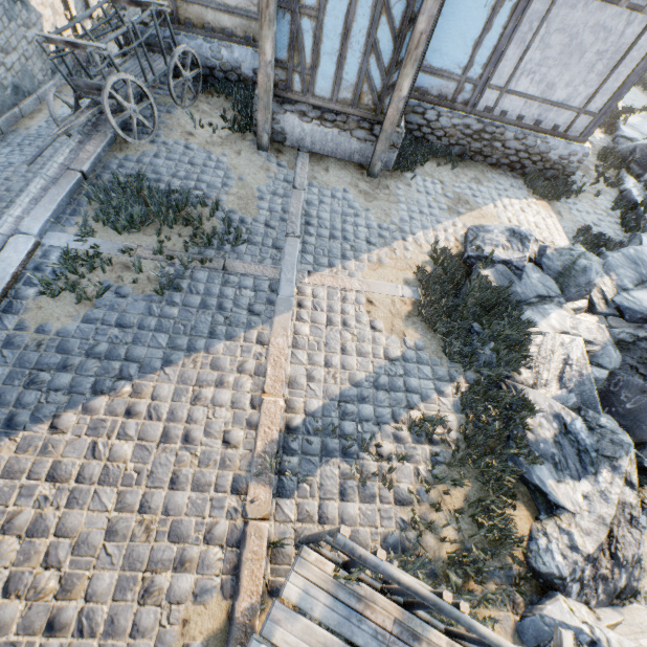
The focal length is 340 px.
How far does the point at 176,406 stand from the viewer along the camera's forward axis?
4.33m

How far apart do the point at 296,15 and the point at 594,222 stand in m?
8.37

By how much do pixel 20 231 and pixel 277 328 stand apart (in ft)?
13.9

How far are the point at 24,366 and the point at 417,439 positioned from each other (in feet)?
17.2

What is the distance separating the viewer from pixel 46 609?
3155 millimetres

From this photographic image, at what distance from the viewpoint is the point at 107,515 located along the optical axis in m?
3.61

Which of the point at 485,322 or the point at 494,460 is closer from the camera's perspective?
the point at 494,460

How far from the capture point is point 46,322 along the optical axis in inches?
181

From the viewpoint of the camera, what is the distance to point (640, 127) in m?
11.8

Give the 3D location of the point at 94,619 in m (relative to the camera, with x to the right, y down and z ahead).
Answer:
(-2.16, 2.79, 3.18)

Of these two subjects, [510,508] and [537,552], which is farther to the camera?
[510,508]

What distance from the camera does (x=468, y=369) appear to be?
548 centimetres

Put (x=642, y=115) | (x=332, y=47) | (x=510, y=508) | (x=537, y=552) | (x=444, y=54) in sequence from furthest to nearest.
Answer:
(x=642, y=115), (x=444, y=54), (x=332, y=47), (x=510, y=508), (x=537, y=552)

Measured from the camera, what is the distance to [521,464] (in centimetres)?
467

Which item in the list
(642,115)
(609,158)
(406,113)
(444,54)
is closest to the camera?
(444,54)

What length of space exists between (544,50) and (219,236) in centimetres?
800

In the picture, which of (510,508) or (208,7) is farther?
(208,7)

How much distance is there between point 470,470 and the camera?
4601mm

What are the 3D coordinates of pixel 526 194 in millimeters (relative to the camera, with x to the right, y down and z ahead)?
(5261, -3364, 8710)

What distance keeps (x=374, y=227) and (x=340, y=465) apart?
468 cm

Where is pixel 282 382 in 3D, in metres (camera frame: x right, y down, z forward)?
(-0.58, 0.83, 4.70)

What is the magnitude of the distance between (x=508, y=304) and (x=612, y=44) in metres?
6.36

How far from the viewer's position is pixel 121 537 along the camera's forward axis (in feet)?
11.6
